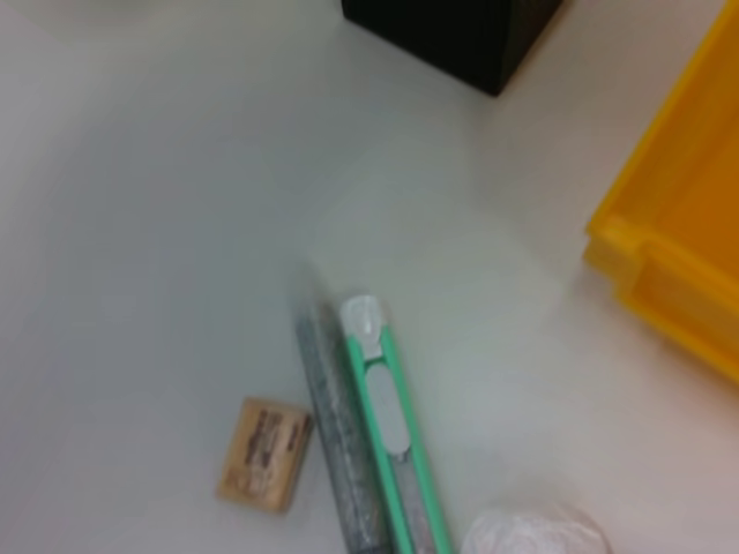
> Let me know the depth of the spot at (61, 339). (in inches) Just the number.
9.8
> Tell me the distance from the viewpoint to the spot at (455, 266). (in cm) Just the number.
24.6
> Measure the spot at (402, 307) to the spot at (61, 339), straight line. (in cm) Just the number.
12.1
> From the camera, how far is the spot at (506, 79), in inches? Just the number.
10.3
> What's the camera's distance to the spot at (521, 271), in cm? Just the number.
24.3
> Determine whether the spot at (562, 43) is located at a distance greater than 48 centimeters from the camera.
nope
